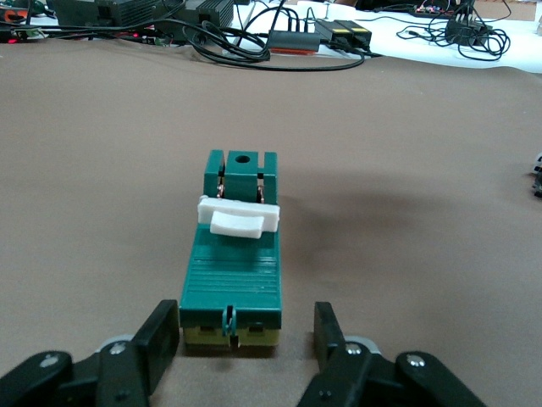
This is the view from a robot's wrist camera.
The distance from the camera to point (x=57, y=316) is 159 millimetres.
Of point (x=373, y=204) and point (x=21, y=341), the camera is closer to point (x=21, y=341).
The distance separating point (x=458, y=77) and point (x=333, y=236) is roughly 448 millimetres.
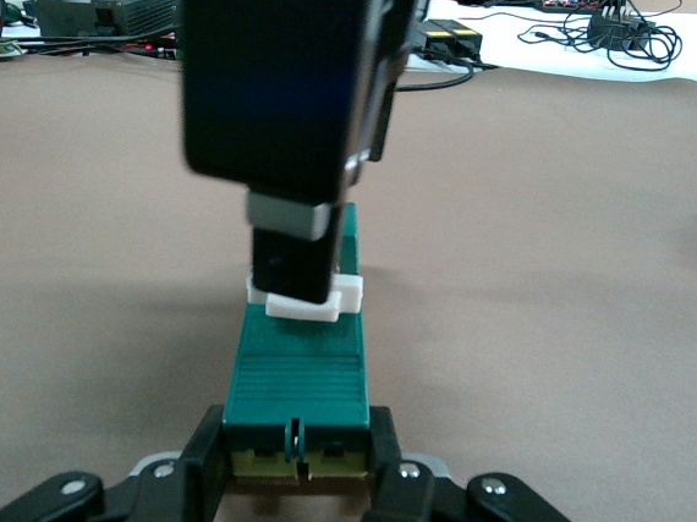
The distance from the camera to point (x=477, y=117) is 450 millimetres.
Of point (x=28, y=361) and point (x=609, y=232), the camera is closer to point (x=28, y=361).
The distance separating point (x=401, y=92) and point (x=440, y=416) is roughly 407 millimetres.
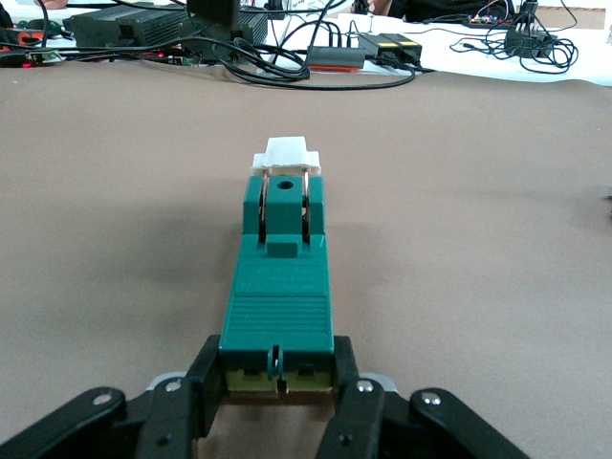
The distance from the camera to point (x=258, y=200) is 185 millimetres.
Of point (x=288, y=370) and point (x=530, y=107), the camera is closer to point (x=288, y=370).
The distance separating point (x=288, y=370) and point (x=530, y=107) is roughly 484 millimetres.
